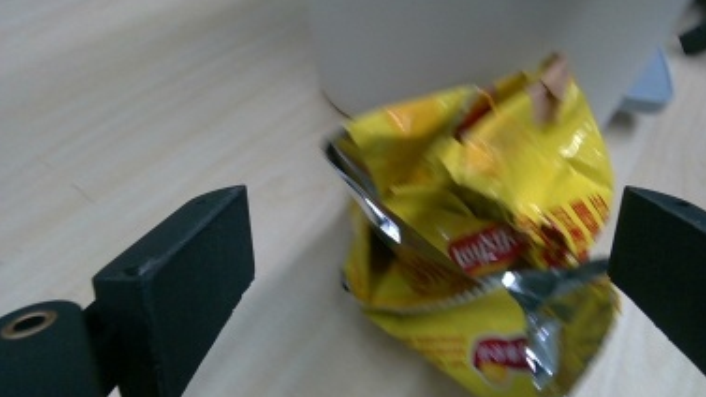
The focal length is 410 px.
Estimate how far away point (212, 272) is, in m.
0.08
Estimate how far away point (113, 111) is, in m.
0.24
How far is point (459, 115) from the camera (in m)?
0.13
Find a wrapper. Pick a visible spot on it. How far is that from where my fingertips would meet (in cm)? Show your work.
Where the fingertips would meet: at (429, 203), depth ≈ 11.4 cm
Wrapper: at (472, 163), depth ≈ 12.1 cm
Ahead = object depth − fingertip depth = 12.1 − 11.4 = 0.7 cm
Right of the fingertips ≈ 1.4 cm
Down from the fingertips ≈ -1.1 cm
Distance = √(ahead² + right² + down²) = √(0.7² + 1.4² + (-1.1)²) = 1.9 cm
